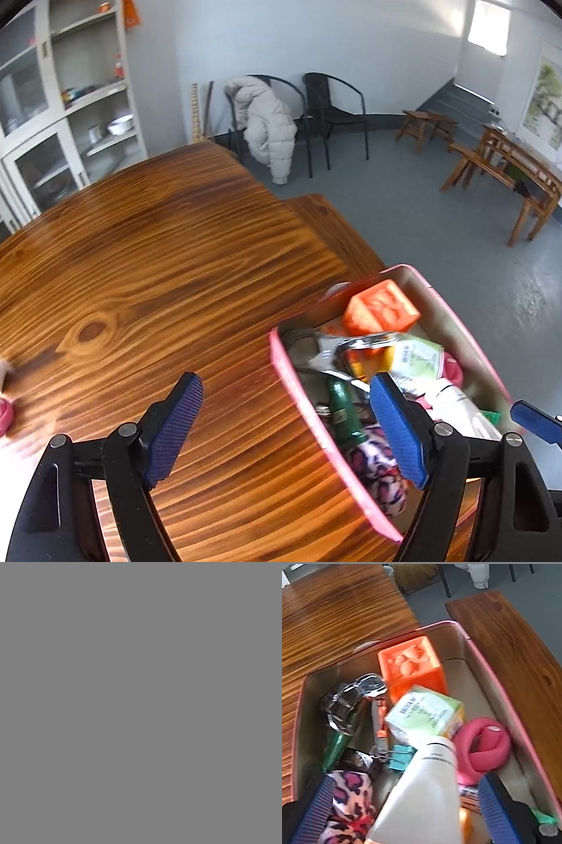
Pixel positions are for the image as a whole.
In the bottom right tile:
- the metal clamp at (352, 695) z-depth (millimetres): 255
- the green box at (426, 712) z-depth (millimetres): 218
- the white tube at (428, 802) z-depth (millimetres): 140
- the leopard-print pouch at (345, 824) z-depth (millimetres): 188
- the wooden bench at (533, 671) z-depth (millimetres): 637
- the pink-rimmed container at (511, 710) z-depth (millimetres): 185
